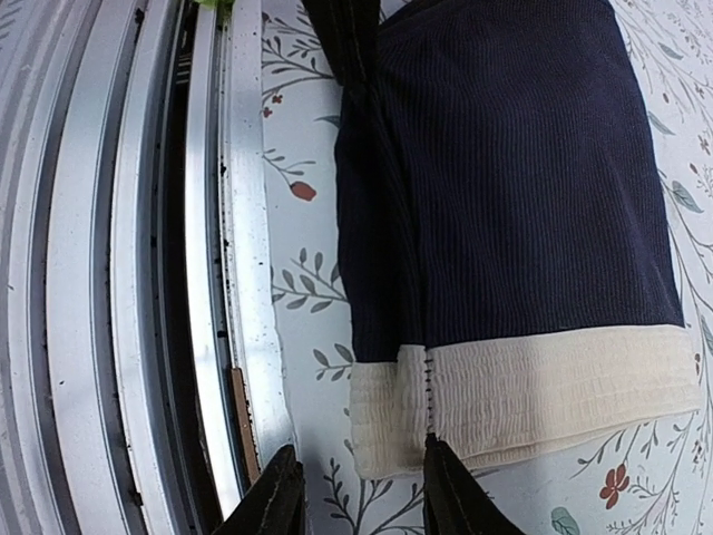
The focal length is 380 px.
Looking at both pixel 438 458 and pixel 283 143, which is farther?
pixel 283 143

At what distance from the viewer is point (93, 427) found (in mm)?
95

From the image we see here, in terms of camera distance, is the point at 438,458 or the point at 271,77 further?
the point at 271,77

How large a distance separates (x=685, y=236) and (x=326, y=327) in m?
0.185

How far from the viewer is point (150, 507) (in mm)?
92

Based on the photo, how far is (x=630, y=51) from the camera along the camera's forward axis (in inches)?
6.80

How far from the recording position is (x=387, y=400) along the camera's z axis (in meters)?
0.110

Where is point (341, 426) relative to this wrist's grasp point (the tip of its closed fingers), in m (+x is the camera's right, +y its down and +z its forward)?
(-0.006, -0.004, 0.014)

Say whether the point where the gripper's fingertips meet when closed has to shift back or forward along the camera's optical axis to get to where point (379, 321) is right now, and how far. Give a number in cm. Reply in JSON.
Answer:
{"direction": "forward", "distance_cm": 2.0}

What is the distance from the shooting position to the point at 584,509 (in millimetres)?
110

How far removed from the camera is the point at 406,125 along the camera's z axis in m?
0.128

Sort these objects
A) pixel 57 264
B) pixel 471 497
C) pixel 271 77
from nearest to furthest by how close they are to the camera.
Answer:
pixel 471 497
pixel 57 264
pixel 271 77

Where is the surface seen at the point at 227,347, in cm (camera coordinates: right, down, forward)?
(-4.6, 2.9, 12.6)

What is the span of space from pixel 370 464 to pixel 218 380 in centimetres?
5.8

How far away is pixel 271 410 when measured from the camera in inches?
4.70

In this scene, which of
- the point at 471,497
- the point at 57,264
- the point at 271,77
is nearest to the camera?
the point at 471,497

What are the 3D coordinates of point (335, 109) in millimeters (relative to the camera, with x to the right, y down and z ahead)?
(-8, -56, 130)

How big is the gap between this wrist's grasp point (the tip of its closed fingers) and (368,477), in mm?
17

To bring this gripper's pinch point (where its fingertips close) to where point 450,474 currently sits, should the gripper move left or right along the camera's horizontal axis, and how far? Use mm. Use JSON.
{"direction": "right", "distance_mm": 19}

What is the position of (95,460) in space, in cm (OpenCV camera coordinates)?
(-8.6, 6.4, 9.2)

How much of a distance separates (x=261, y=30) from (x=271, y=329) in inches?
4.73

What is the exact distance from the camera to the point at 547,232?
123 mm

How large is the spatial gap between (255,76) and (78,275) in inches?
3.93

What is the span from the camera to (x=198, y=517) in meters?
0.109

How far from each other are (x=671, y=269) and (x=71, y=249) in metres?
0.243

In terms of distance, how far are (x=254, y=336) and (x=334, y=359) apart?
0.108 feet
